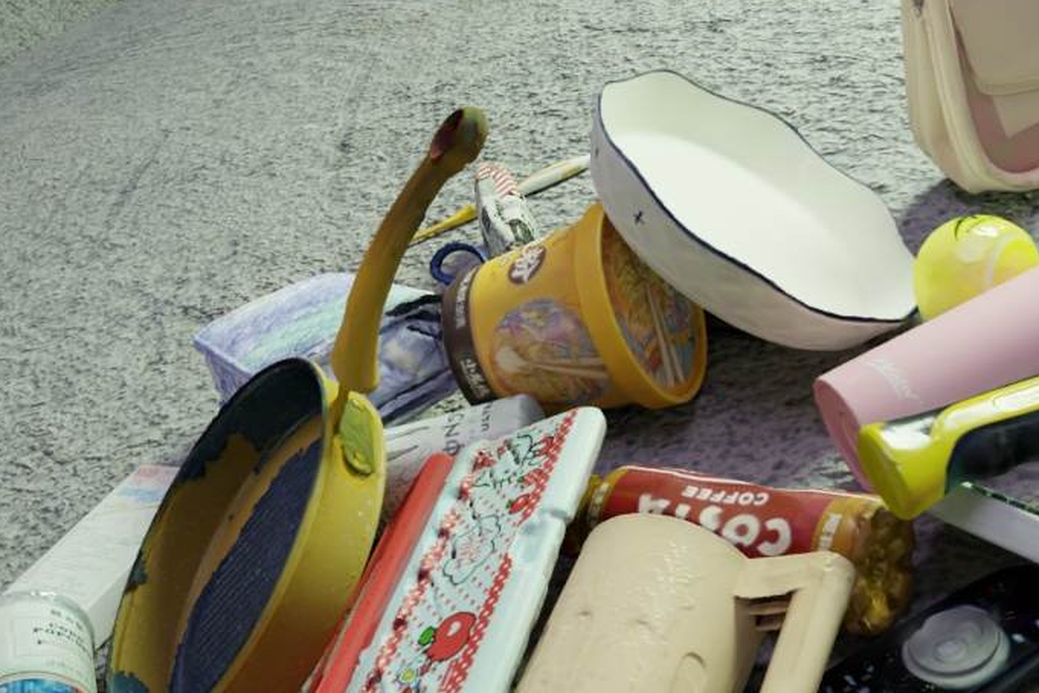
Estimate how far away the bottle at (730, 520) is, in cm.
62.1
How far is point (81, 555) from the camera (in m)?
0.812
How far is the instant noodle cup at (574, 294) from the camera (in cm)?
78.4
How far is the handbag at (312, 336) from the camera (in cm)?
87.3
